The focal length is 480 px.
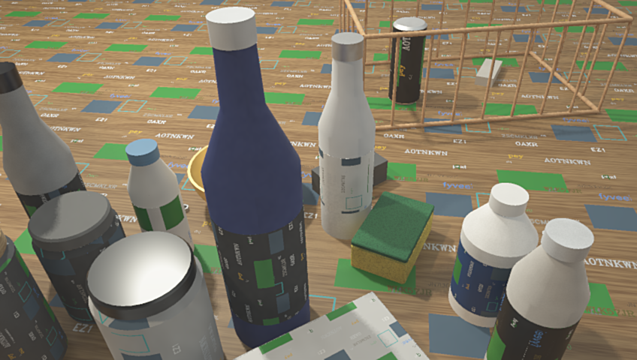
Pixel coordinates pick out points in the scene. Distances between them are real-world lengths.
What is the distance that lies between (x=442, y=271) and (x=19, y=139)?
435 millimetres

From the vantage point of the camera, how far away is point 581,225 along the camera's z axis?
33.3cm

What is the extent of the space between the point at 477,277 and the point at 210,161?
25.6 centimetres

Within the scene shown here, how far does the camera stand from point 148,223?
0.50 metres

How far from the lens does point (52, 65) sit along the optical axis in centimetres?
99.4

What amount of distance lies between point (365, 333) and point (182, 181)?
371 millimetres

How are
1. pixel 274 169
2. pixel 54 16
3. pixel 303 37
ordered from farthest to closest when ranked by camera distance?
pixel 54 16
pixel 303 37
pixel 274 169

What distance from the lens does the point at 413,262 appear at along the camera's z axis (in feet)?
1.72

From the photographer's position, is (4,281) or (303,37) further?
(303,37)

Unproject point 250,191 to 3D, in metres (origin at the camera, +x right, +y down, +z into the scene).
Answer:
(-0.047, 0.008, 0.338)

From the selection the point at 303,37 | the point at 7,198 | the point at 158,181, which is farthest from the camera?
the point at 303,37

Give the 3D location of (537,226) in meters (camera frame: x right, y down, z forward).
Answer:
(0.260, 0.055, 0.576)

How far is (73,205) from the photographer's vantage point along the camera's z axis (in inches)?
17.60

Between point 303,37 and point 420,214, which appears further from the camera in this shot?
point 303,37

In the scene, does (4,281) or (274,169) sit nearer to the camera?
(274,169)

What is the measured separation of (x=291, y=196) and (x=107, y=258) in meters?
0.15

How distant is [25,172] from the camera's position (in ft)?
1.47

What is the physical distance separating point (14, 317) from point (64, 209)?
10.1 centimetres

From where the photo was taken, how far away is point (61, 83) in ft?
3.03

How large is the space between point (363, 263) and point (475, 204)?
18.5cm

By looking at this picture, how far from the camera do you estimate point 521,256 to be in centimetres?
40.8

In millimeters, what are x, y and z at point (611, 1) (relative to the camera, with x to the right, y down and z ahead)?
(735, -450, 1217)

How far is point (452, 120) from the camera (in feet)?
2.48
